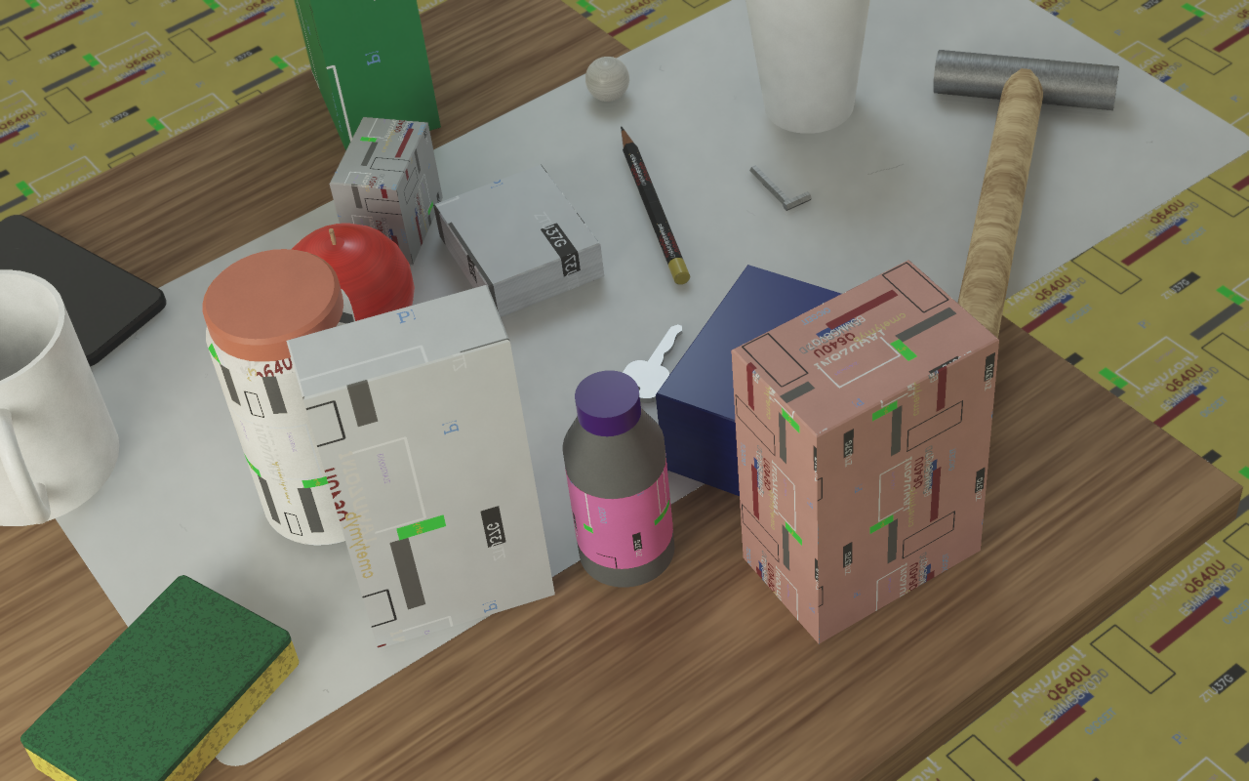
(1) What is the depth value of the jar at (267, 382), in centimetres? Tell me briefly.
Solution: 87.9 centimeters from the camera.
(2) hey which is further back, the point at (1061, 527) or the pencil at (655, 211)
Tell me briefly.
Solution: It's the pencil at (655, 211).
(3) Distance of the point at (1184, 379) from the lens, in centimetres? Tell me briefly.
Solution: About 224.0 centimeters.
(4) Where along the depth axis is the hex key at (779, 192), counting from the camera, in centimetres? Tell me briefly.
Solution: 112.7 centimeters or so.
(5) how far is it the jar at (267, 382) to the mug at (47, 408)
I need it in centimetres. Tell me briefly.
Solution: Straight line: 14.9 centimeters.
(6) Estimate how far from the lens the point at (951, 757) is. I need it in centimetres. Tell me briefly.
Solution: That's 191.4 centimeters.
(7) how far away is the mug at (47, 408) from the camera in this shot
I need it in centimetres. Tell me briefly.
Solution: Close to 95.7 centimeters.
